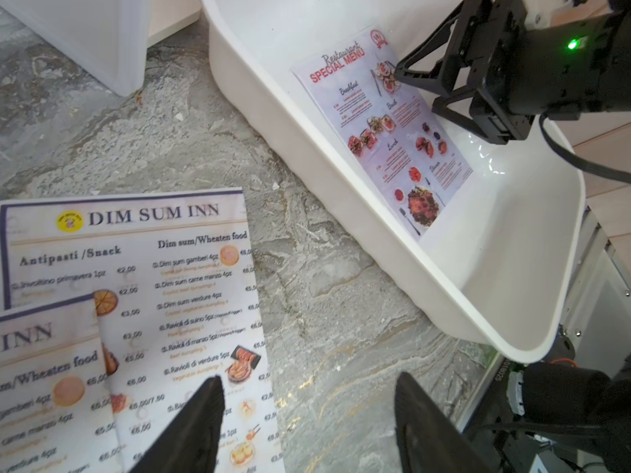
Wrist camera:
Question: I'm the arm. In my wrist camera, how far is the SPECIAL MENU sheet at pixel (376, 109) above or below where I'm pointing in inches? Answer in a sentence.
Answer: Offset is 2 inches up.

Question: Is the large white tray at pixel (483, 272) less than 8 inches from the gripper's fingertips? (Y/N)
Answer: N

Question: How far past the fingertips, in the pointing direction, is the SPECIAL MENU sheet at pixel (376, 109) in inches? Tell me briefly.
Answer: 10 inches more.

Question: Side offset from my fingertips to the SPECIAL MENU sheet at pixel (376, 109) in inches? Answer in a sentence.
Answer: I'd say 3 inches right.

